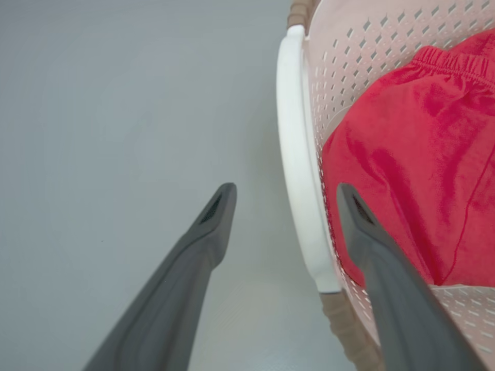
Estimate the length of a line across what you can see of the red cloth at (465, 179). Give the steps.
Real size ≈ 17.1 cm
Opposite edges: (465, 41), (465, 284)
Size in pixels = 284 − 41 = 243 px
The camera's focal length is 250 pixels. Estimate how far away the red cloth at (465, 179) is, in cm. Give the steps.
Distance = focal length × real size ÷ size in pixels = 250 × 17.1 ÷ 243 = 17.6 cm
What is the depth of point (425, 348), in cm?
5.3
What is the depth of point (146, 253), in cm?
24.6
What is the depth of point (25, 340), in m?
0.24
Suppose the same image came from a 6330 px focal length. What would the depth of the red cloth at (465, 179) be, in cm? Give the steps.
Distance = focal length × real size ÷ size in pixels = 6330 × 17.1 ÷ 243 = 445.4 cm
